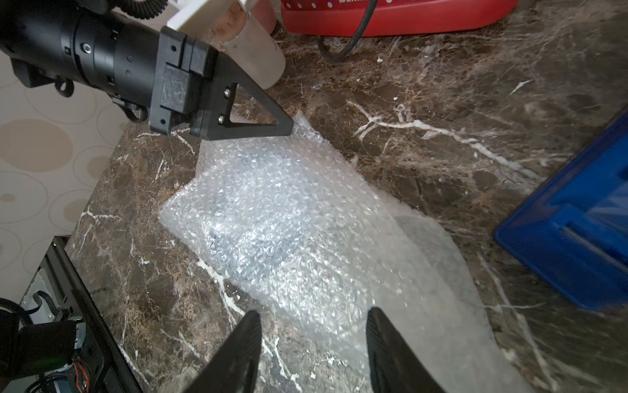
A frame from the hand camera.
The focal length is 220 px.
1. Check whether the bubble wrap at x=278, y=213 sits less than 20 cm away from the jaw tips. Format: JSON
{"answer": true}
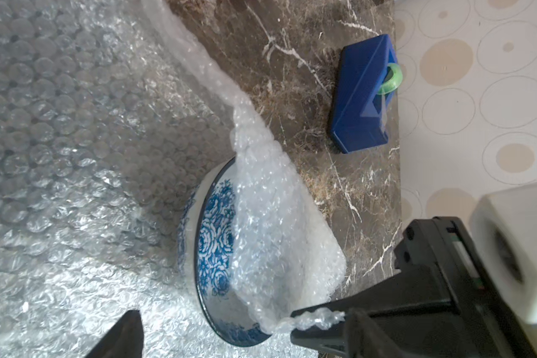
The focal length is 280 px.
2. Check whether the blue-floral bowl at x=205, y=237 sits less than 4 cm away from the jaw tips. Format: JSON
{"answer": false}
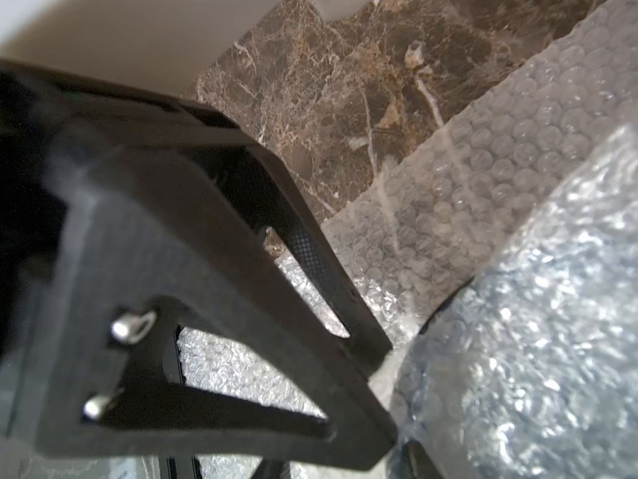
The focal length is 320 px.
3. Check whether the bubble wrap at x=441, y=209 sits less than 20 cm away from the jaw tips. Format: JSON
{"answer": true}
